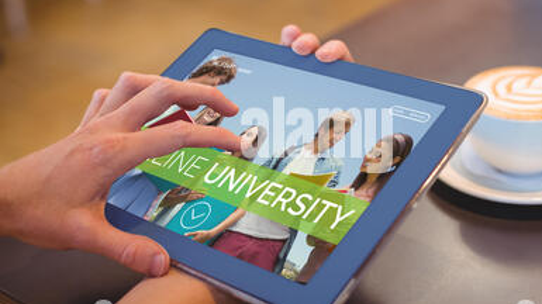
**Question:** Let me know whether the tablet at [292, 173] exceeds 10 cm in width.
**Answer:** Yes

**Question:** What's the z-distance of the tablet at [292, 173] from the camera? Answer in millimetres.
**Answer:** ~636 mm

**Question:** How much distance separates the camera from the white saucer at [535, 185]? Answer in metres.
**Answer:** ~0.703 m

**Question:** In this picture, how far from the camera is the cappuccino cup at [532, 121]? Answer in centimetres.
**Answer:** ~67.5 cm

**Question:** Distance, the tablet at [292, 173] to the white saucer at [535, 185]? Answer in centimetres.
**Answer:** ~19.4 cm

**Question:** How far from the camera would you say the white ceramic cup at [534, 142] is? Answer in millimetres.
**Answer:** ~681 mm

